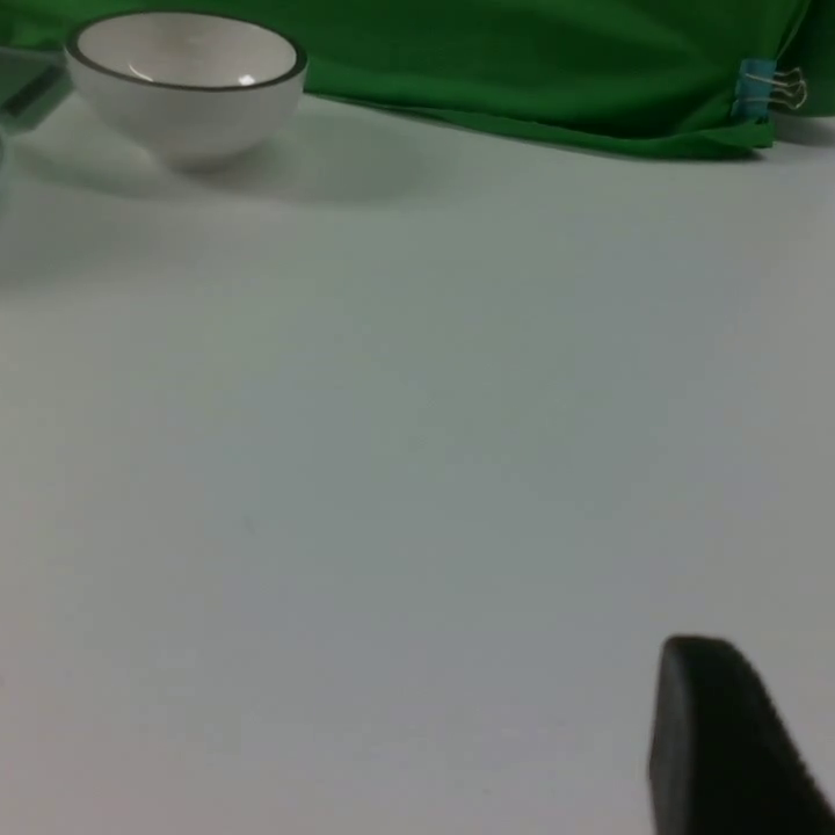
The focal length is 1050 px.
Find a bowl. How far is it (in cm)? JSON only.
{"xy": [204, 56], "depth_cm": 55.3}
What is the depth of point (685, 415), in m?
0.407
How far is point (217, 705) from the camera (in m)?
0.274
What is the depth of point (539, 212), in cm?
54.4
